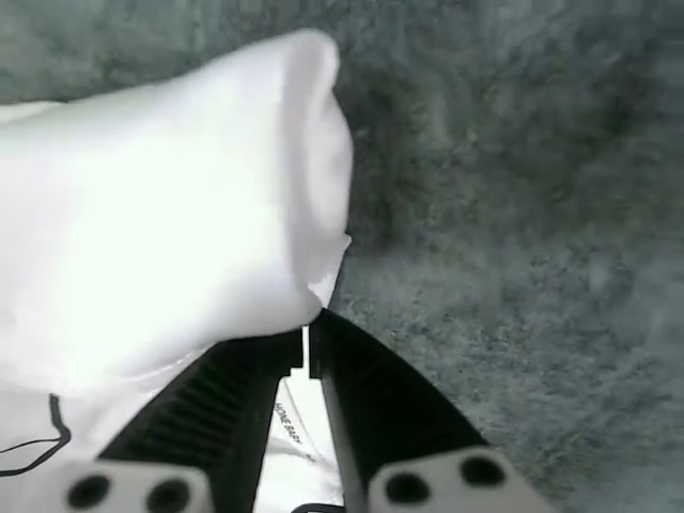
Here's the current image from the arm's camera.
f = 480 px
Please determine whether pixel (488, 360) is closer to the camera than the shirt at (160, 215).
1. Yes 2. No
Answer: 2. No
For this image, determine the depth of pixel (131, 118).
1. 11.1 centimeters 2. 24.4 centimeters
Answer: 1. 11.1 centimeters
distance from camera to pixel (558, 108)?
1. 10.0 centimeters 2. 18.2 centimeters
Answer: 1. 10.0 centimeters
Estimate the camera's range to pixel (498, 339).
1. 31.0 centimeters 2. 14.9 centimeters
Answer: 2. 14.9 centimeters
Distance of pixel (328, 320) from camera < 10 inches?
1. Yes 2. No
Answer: 1. Yes
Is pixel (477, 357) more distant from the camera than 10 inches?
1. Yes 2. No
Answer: 2. No
